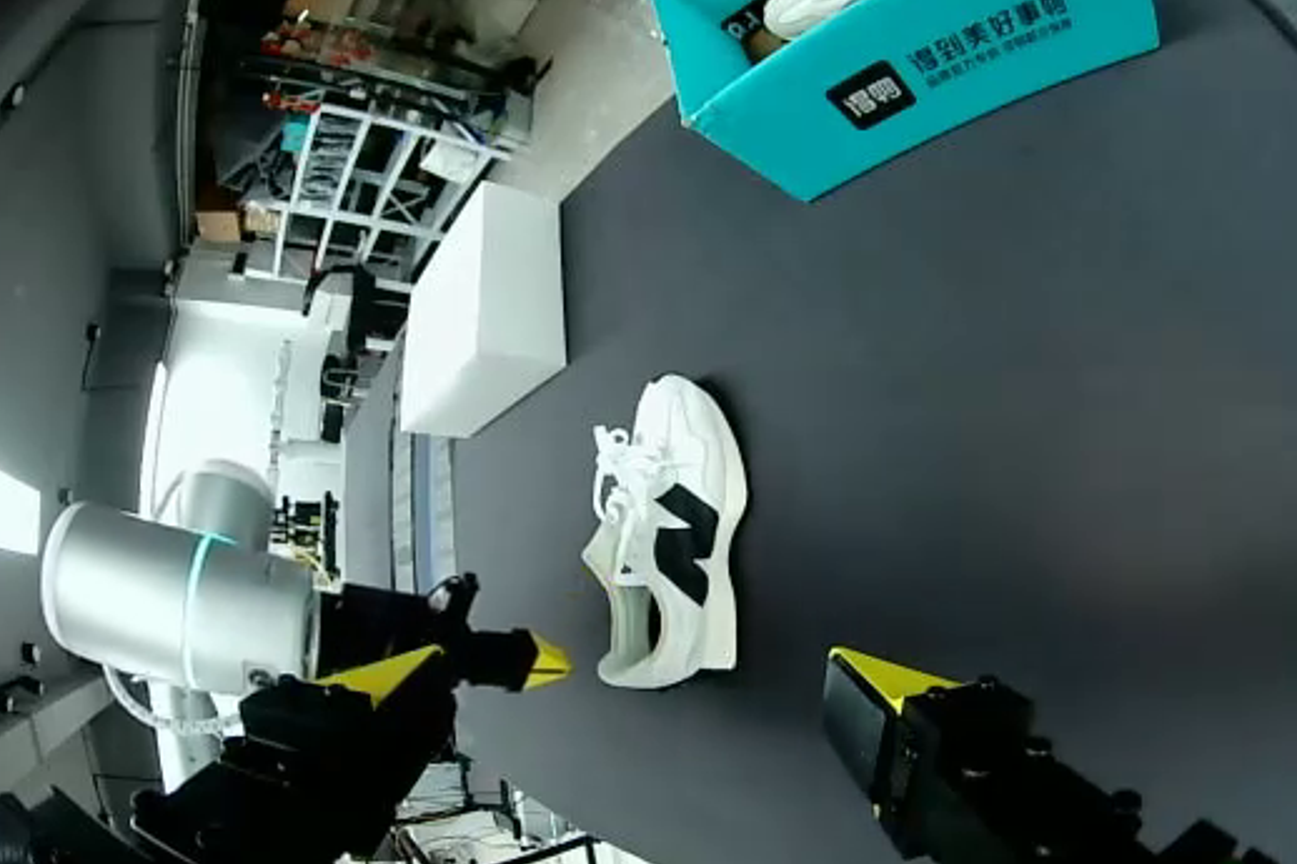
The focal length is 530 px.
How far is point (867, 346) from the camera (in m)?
0.38
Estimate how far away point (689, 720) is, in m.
0.50
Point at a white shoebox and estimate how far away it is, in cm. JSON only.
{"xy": [487, 339], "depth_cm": 65.0}
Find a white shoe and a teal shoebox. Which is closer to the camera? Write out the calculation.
White shoe: at (669, 514), depth ≈ 44.8 cm
Teal shoebox: at (870, 81), depth ≈ 27.5 cm
Compare the depths: 27.5 < 44.8
Closer: teal shoebox
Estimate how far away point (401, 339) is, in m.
1.65
